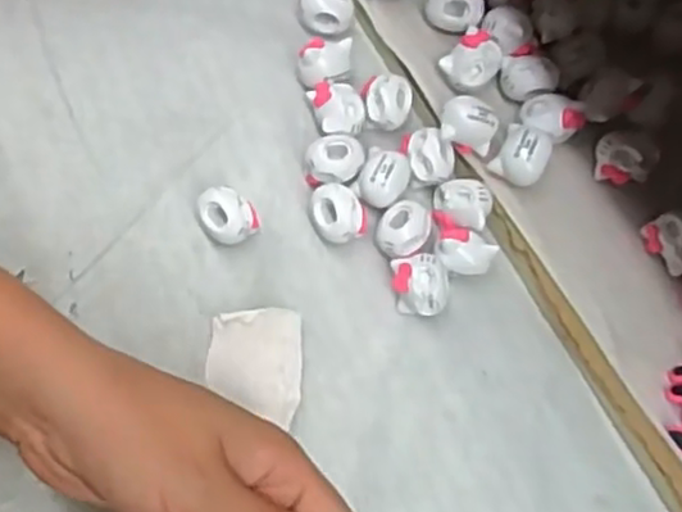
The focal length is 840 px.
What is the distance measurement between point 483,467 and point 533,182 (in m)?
0.121

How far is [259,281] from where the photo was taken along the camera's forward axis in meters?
0.357

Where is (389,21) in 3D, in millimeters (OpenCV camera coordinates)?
(22, -109, 386)

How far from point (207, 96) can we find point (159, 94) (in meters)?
0.021

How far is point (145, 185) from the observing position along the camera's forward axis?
0.356 meters

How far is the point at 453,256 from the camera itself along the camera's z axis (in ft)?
1.182

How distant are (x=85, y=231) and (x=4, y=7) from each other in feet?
0.380

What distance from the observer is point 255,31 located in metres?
0.387

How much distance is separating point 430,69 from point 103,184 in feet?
0.500

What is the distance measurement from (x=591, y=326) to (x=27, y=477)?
0.770 feet

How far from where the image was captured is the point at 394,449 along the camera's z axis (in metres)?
0.349

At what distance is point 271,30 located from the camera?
15.28 inches

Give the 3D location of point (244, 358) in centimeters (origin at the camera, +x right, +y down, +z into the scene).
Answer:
(-3.9, 4.1, 33.9)

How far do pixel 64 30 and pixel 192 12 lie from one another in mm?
59

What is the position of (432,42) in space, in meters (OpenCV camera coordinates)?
(0.041, -0.097, 0.383)

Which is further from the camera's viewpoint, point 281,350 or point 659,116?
point 659,116

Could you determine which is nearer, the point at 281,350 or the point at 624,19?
the point at 281,350

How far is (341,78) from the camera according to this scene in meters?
0.374

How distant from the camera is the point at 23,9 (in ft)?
1.204

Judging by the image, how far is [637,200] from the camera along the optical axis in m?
0.386

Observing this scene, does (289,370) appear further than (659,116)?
No
